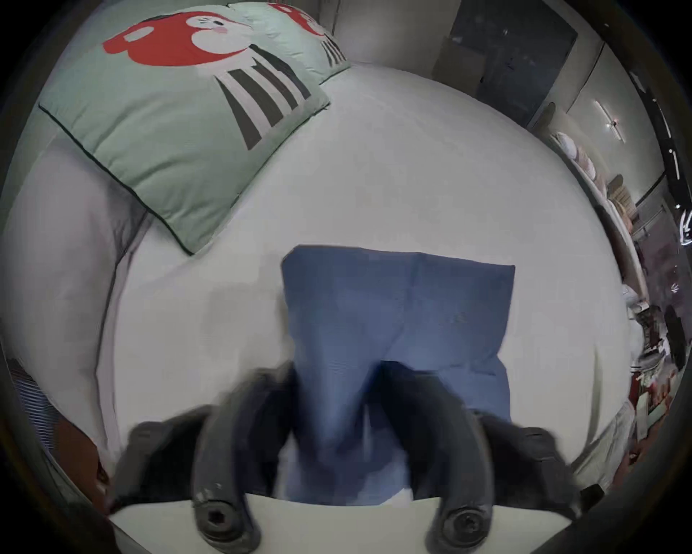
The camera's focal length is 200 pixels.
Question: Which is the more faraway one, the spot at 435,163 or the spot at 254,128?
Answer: the spot at 435,163

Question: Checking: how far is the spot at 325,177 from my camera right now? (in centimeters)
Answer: 24 cm

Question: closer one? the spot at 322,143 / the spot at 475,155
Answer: the spot at 322,143

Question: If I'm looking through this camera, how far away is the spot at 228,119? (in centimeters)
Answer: 15 cm

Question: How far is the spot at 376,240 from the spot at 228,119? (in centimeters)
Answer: 21 cm

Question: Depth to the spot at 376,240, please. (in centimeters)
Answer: 21 cm

